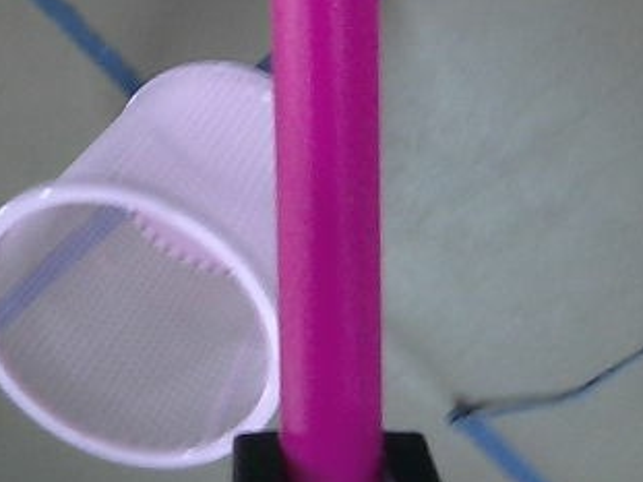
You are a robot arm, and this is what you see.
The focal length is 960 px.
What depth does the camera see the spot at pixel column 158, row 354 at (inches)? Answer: 11.9in
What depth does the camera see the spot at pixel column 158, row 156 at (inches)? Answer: 9.8in
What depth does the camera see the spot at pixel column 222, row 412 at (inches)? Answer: 10.7in
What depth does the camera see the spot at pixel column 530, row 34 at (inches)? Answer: 11.3in
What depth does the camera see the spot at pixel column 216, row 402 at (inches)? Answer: 11.0in
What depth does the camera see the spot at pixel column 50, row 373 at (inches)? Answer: 10.9in
